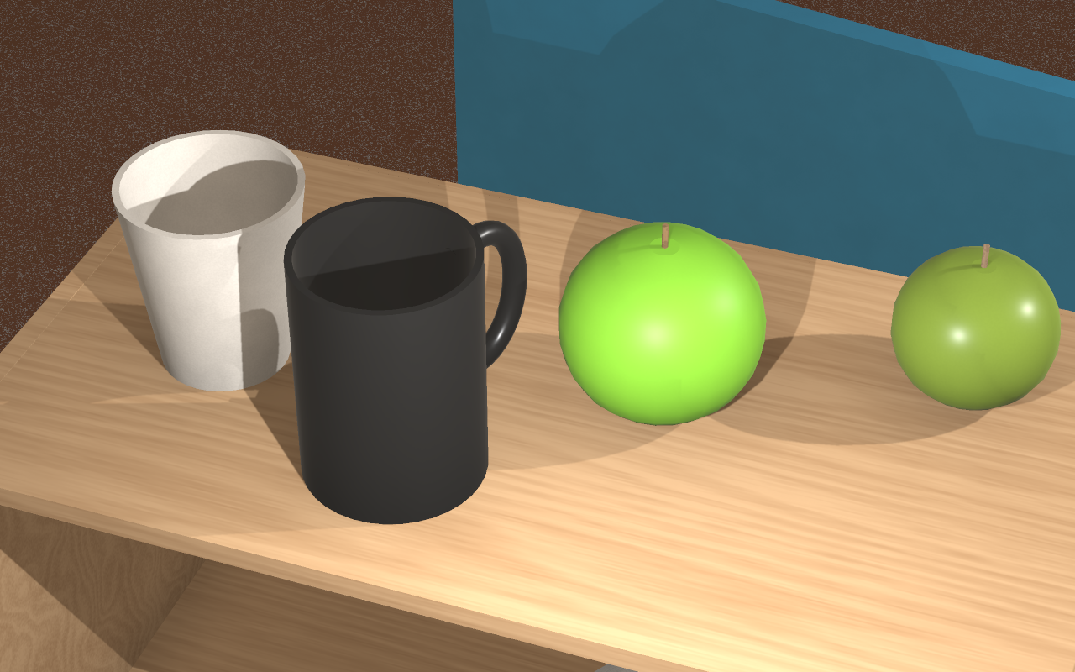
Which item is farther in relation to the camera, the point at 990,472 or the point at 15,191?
the point at 15,191

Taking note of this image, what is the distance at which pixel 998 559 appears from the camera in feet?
2.983

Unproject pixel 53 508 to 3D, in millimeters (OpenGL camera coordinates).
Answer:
(-190, -68, -939)

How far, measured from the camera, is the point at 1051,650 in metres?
0.872

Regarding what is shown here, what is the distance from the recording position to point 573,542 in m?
0.917

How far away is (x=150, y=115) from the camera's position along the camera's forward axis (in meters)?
3.494

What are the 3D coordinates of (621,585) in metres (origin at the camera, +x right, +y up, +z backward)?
(0.032, -0.094, -0.899)

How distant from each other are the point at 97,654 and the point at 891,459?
411 mm

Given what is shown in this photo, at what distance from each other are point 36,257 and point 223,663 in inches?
83.31

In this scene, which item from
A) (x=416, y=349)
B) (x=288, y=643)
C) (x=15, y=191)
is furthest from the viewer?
(x=15, y=191)

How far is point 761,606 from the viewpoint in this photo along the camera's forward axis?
2.920 feet

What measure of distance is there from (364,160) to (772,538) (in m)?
2.525

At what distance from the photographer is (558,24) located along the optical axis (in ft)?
5.686

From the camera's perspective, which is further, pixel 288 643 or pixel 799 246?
pixel 799 246

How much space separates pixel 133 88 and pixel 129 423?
2.646m

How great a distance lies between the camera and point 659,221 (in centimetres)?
178.9

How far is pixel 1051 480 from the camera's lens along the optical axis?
94.5 cm
